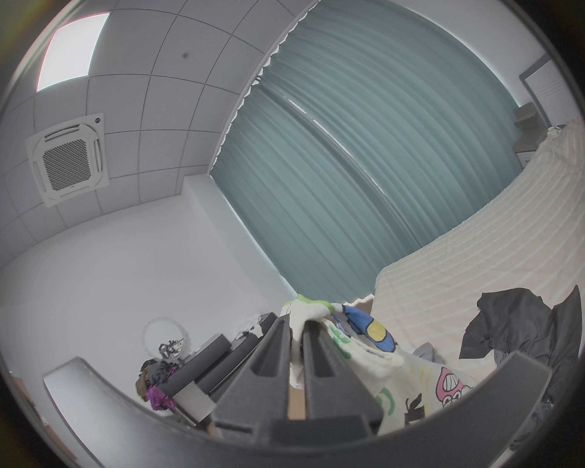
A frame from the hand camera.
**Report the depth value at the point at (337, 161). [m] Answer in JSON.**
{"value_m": 1.365}

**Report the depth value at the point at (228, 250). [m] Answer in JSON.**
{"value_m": 2.010}

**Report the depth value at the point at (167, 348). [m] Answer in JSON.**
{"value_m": 1.201}

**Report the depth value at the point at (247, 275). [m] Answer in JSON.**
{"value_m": 1.965}

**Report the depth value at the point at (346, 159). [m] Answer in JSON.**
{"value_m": 1.316}

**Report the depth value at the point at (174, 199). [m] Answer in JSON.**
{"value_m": 2.241}

